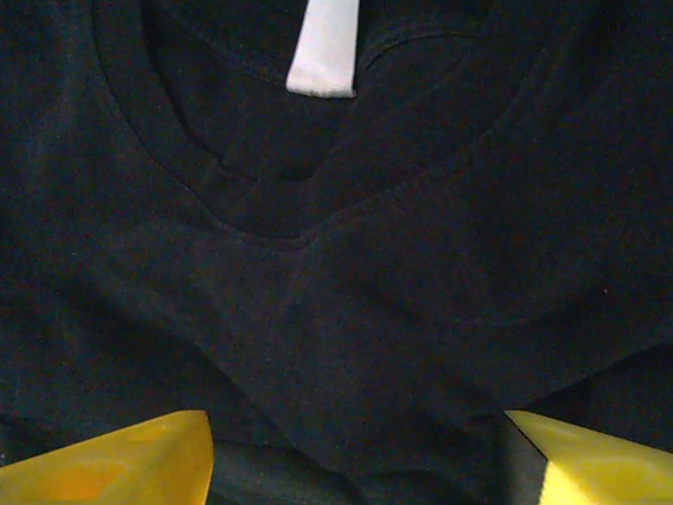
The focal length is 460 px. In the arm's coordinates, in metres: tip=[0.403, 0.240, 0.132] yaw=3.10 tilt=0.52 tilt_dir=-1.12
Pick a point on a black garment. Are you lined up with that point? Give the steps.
Black garment: at (362, 286)
Spot straight below the gripper: (391, 378)
Gap right in the image ~ -0.007 m
Gap up in the image ~ 0.028 m
Image right, in the arm's axes = (cos(yaw), sin(yaw)) = (cos(3.10), sin(3.10)) = (-0.999, 0.042)
Image up, in the arm's axes = (-sin(yaw), cos(yaw)) = (-0.042, -0.999)
Move = gap right * image right + gap up * image up = -0.007 * (-0.999, 0.042) + 0.028 * (-0.042, -0.999) = (0.006, -0.028) m
Goal = tip + move = (0.403, 0.240) + (0.006, -0.028) = (0.409, 0.212) m
Length of the move = sqrt(0.006**2 + (-0.028)**2) = 0.029 m
Lined up (within 0.02 m)? 0.029 >= 0.02, so no
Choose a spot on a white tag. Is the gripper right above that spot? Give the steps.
White tag: at (324, 36)
Spot straight below the gripper: (391, 378)
Gap right in the image ~ -0.026 m
Gap up in the image ~ 0.115 m
Image right, in the arm's axes = (cos(yaw), sin(yaw)) = (cos(3.10), sin(3.10)) = (-0.999, 0.042)
Image up, in the arm's axes = (-sin(yaw), cos(yaw)) = (-0.042, -0.999)
Move = gap right * image right + gap up * image up = -0.026 * (-0.999, 0.042) + 0.115 * (-0.042, -0.999) = (0.021, -0.116) m
Goal = tip + move = (0.403, 0.240) + (0.021, -0.116) = (0.424, 0.124) m
Length of the move = sqrt(0.021**2 + (-0.116)**2) = 0.118 m
Lined up (within 0.02 m)? 0.118 >= 0.02, so no
